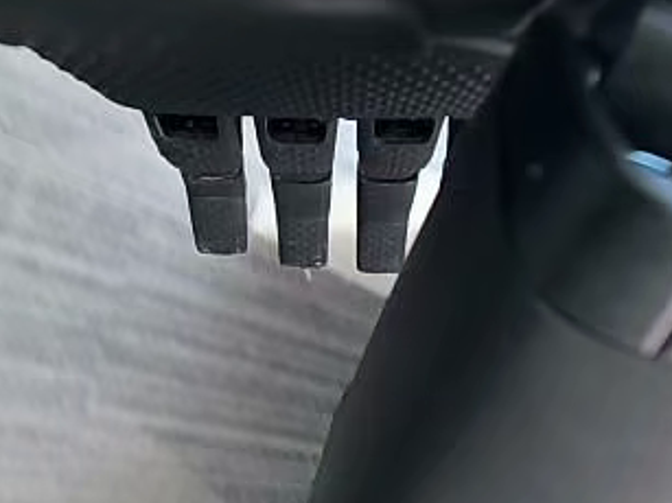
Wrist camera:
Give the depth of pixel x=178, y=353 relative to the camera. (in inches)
29 in
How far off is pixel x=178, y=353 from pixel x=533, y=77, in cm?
73 cm
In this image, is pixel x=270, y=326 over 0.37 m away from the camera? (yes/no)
yes
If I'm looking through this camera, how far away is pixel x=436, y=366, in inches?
2 in
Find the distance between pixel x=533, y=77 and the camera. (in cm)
5 cm
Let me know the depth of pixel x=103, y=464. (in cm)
68 cm
